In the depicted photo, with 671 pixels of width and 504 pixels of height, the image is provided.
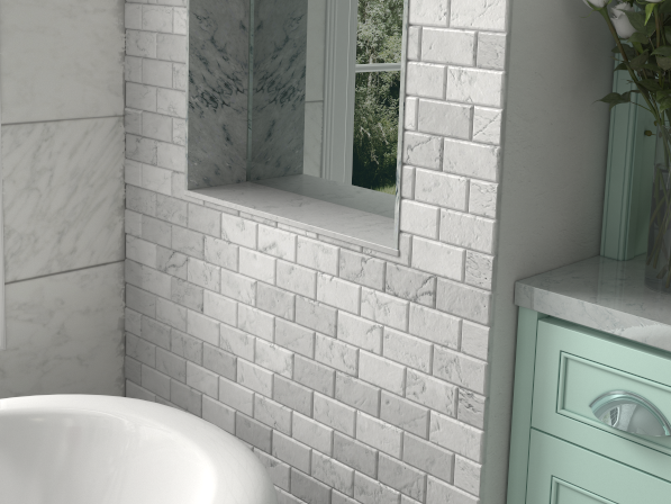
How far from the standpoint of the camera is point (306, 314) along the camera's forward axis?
220cm

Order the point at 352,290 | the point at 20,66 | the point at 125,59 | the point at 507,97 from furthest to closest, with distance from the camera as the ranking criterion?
1. the point at 125,59
2. the point at 20,66
3. the point at 352,290
4. the point at 507,97

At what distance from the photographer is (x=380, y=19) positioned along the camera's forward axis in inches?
84.3

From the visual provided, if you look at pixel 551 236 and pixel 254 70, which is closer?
pixel 551 236

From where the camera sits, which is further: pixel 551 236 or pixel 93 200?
pixel 93 200

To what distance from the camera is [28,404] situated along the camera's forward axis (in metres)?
2.23

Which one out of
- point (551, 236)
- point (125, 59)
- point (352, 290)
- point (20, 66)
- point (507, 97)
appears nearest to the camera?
point (507, 97)

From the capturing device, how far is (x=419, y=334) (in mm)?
1958

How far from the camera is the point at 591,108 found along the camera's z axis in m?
1.92

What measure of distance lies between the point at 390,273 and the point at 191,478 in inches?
21.7

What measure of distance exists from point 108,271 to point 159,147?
38 cm

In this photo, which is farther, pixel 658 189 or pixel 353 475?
pixel 353 475

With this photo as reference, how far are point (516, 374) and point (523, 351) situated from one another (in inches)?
1.9

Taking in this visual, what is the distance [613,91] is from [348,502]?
1027mm

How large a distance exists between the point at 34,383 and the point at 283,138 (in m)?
0.88

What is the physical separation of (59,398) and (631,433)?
1226mm

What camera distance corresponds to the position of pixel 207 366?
2499mm

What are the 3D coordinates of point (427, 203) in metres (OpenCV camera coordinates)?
(0.18, -0.09, 1.89)

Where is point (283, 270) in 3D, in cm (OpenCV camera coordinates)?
(-11, 4, 223)

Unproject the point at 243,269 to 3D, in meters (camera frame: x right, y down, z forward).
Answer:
(-0.21, 0.04, 2.34)

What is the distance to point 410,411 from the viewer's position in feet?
6.59

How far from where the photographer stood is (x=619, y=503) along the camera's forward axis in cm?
177

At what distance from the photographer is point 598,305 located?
1.73 meters
